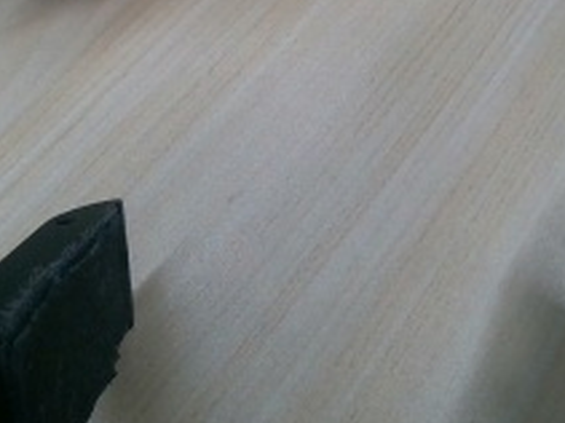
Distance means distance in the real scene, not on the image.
Between pixel (1, 105) and pixel (453, 89), the distance is 10 cm.
Seen from the camera, pixel (228, 100) lies further off than pixel (448, 309) by about 2 cm.
The vector from pixel (448, 309) to pixel (287, 386) has a length of 3 cm.
The direct distance between pixel (311, 282) and pixel (263, 22) works out to 6 cm.
From the lens, pixel (453, 89) is about 12 cm away.
